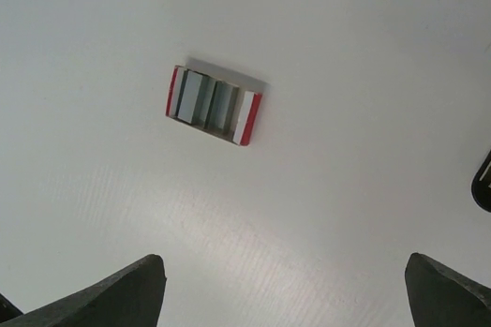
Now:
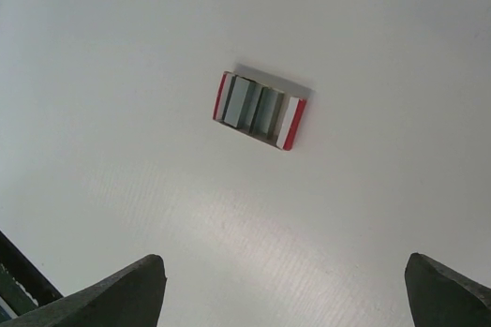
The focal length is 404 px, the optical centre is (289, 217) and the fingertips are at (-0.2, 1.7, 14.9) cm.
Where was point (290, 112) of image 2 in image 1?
[246, 107]
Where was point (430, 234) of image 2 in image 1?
[391, 225]
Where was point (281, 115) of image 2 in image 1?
[237, 110]
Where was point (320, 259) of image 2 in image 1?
[283, 254]
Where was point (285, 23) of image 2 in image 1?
[237, 15]
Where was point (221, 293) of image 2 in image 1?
[184, 294]
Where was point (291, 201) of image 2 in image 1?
[251, 197]
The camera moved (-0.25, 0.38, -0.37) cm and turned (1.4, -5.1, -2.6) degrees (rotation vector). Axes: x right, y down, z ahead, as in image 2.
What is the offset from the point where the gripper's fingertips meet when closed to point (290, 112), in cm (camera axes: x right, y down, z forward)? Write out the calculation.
Match in image 1: (246, 107)
Lens distortion: small
Corrected for the turn = (246, 107) rotated by (-1.4, 5.1, 2.6) degrees = (287, 117)
Parallax in y = 117 - 112 = 5 px, too small to triangulate
Estimated depth: about 27.8 cm
Right of the camera = (x - centre x) * depth / focal length = (290 - 289) * 27.8 / 404 = 0.1 cm
Down from the camera = (y - centre y) * depth / focal length = (112 - 217) * 27.8 / 404 = -7.2 cm
From the fingertips = (right, down, depth) - fingertips = (0.1, -7.2, 27.8) - (-0.2, 1.7, 14.9) = (0.3, -8.9, 12.9) cm
Is that point where the fingertips would close? no
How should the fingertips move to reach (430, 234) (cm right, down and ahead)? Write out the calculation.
Match in image 1: (391, 225)
Lens distortion: small
Corrected for the turn = (391, 225) rotated by (-1.4, 5.1, 2.6) degrees = (430, 241)
Parallax in y = 241 - 234 = 7 px, too small to triangulate
Estimated depth: about 25.6 cm
Right of the camera = (x - centre x) * depth / focal length = (430 - 289) * 25.6 / 404 = 8.9 cm
Down from the camera = (y - centre y) * depth / focal length = (234 - 217) * 25.6 / 404 = 1.1 cm
From the fingertips = (right, down, depth) - fingertips = (8.9, 1.1, 25.6) - (-0.2, 1.7, 14.9) = (9.1, -0.6, 10.7) cm
Is that point where the fingertips would close? no
